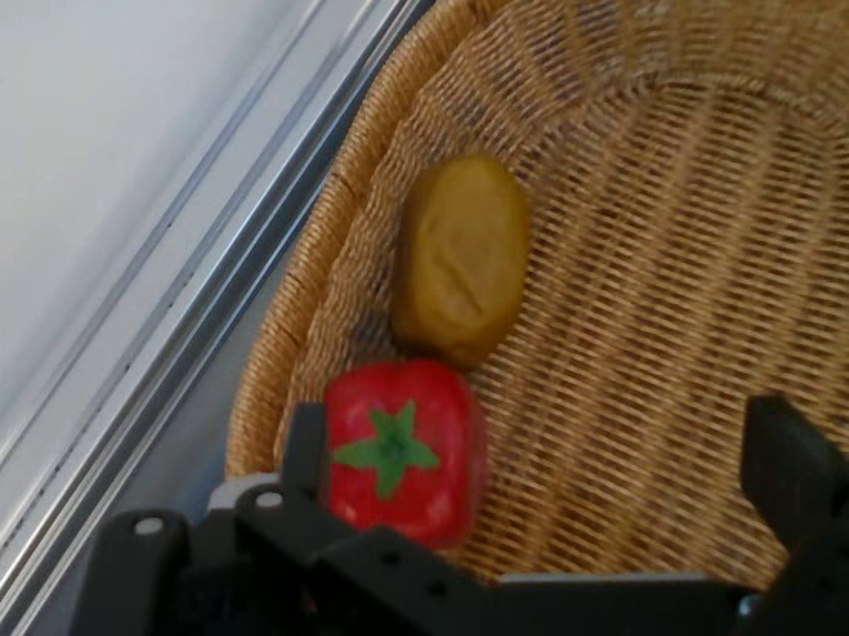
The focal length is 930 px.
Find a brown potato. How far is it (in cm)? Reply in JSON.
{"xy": [461, 258], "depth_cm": 37.3}
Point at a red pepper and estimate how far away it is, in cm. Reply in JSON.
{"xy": [406, 450], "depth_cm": 35.0}
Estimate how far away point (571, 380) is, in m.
0.398
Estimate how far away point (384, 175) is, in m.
0.414
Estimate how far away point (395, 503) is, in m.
0.343
